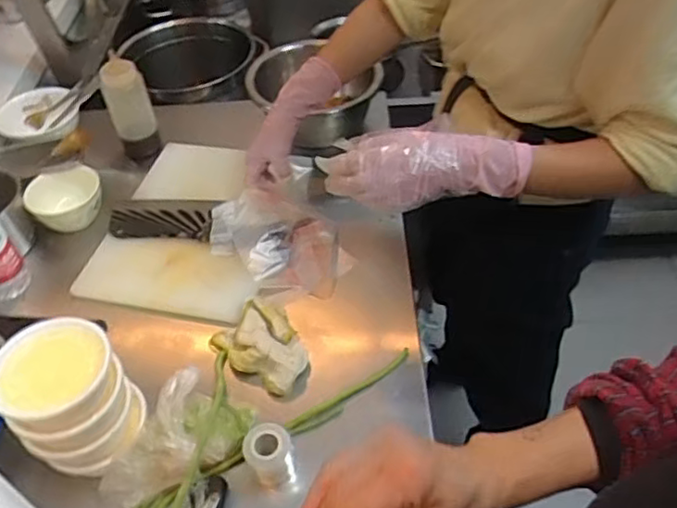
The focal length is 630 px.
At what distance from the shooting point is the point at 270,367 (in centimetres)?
78.1

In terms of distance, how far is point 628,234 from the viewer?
1932 millimetres

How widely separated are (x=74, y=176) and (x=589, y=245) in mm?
803

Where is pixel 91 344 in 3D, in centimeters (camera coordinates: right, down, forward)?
(-25.7, 9.4, 65.7)

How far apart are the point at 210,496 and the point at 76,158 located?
25.10 inches

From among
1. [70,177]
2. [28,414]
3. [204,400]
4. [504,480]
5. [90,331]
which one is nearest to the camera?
[504,480]

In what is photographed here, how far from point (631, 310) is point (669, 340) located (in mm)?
165

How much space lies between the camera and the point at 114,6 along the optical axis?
5.325 feet

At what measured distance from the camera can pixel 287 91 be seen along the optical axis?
92.3cm

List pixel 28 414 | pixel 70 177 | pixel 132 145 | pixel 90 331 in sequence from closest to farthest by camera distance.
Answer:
pixel 28 414 < pixel 90 331 < pixel 70 177 < pixel 132 145

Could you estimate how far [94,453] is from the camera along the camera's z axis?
700 millimetres

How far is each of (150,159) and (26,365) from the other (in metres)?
0.608

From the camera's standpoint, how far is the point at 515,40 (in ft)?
2.275

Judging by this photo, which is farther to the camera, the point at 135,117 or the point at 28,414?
the point at 135,117

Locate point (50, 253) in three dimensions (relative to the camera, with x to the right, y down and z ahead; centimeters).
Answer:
(-46.2, -0.1, 101.5)

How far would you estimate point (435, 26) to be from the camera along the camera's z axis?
3.059 feet

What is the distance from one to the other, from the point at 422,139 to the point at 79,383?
42.9 cm

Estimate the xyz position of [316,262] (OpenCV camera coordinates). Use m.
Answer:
(-0.032, 0.013, 0.917)

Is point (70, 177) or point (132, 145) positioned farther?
point (132, 145)

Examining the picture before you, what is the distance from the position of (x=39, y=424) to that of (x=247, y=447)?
0.209 metres

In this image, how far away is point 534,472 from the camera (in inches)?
16.81

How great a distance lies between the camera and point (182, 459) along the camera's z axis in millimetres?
685

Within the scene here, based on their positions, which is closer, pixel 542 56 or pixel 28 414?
pixel 28 414
